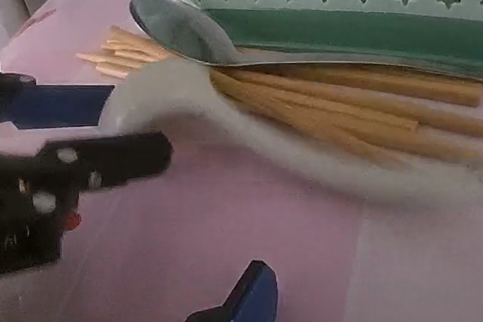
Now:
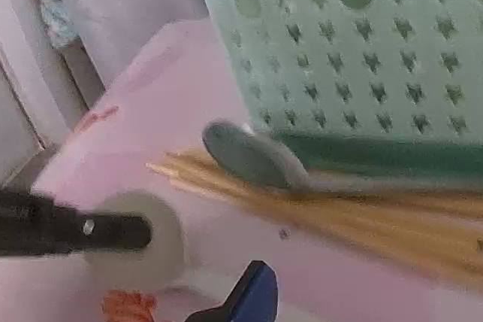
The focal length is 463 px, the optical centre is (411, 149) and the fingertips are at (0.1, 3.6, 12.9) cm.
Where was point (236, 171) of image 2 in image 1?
[158, 41]
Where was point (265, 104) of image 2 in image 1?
out of view
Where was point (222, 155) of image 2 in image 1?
[147, 26]
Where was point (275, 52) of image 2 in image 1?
out of view
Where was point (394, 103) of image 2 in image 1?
out of view
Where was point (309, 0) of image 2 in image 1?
out of view
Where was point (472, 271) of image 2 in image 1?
[411, 153]
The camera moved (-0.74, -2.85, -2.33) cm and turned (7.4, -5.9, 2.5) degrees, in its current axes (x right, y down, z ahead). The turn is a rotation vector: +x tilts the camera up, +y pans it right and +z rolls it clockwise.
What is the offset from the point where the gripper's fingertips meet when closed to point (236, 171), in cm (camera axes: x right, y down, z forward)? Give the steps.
Match in image 1: (158, 41)
Lens distortion: too large to triangulate
Depth by eye ≈ 22.9 cm
Right of the camera ≈ -9.2 cm
Down from the camera ≈ 1.1 cm
Offset = (right, down, depth) − fingertips = (-9.2, 1.1, 22.9) − (0.1, 3.6, 12.9) = (-9.3, -2.5, 10.0) cm
Between the fingers? no
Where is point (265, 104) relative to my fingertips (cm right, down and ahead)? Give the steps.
Match in image 1: out of view, so can't triangulate
Depth by eye ≈ 24.1 cm
Right of the camera ≈ -7.9 cm
Down from the camera ≈ -2.4 cm
Offset = (right, down, depth) − fingertips = (-7.9, -2.4, 24.1) − (0.1, 3.6, 12.9) = (-8.0, -6.0, 11.2) cm
Between the fingers? no
